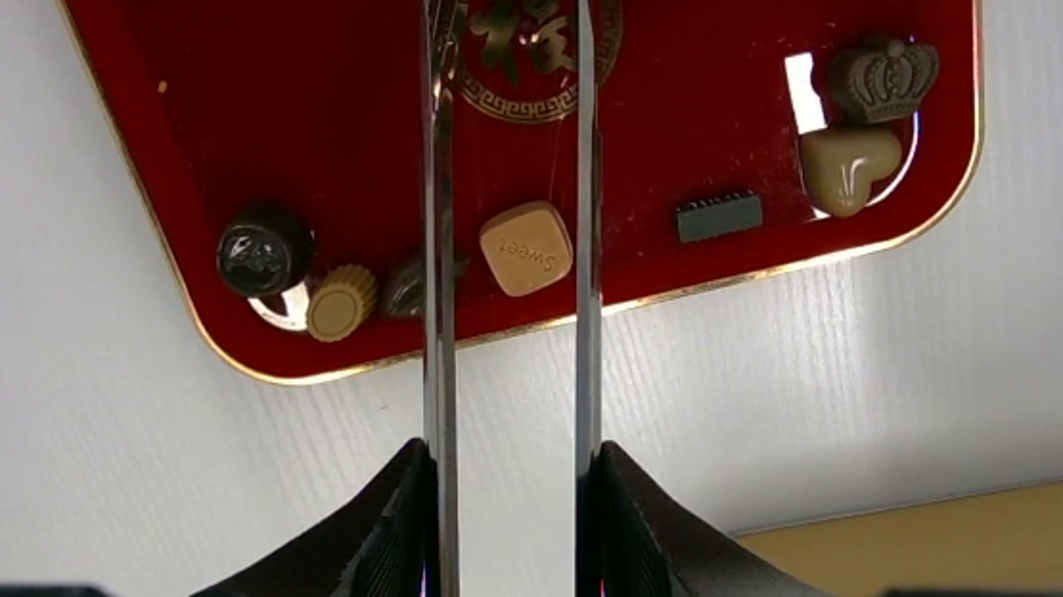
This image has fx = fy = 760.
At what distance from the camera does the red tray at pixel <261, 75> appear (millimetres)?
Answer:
roughly 223 mm
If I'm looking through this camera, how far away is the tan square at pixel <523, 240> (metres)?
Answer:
roughly 0.229 m
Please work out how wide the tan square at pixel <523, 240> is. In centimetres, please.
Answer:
roughly 2.5 cm
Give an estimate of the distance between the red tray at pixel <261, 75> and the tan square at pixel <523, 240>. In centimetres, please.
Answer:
roughly 9.2 cm
